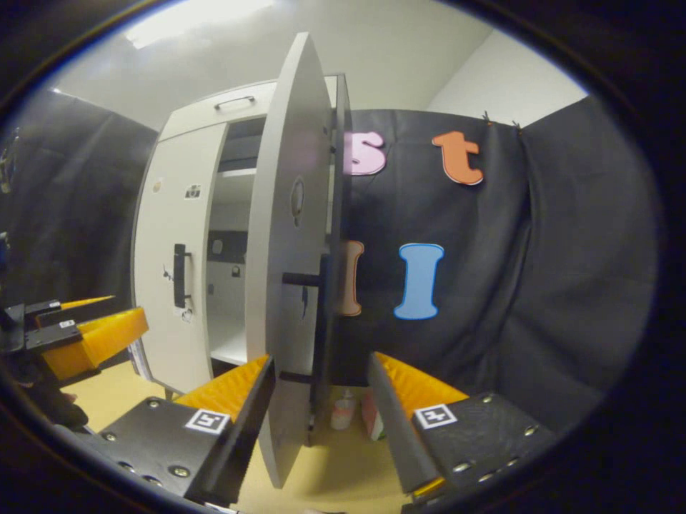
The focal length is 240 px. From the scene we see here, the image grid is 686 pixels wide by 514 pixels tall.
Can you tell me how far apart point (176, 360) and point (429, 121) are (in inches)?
50.54

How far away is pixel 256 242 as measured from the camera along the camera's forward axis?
140 mm

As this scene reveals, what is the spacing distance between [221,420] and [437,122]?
3.587 ft

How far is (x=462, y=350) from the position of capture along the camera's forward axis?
2.511 feet

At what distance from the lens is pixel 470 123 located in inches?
28.29

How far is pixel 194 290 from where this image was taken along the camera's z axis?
39.4cm

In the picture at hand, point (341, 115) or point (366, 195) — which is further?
point (366, 195)

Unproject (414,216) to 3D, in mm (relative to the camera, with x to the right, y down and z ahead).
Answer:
(257, -163, 783)

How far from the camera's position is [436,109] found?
1.496 metres

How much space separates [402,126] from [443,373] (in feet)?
3.823

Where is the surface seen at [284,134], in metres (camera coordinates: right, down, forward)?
(-0.041, -0.106, 0.146)

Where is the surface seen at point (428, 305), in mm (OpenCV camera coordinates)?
(317, 196, 783)

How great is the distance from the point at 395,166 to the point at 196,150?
26.42 inches

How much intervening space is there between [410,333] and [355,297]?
0.872ft

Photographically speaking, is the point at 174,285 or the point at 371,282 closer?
the point at 174,285

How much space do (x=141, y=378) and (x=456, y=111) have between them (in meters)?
2.547

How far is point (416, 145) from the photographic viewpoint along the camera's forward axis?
0.769m

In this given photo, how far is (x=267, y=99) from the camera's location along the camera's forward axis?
0.392 m

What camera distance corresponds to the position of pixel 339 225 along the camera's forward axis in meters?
0.366

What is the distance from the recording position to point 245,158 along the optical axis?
0.656 metres

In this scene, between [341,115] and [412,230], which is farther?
[412,230]
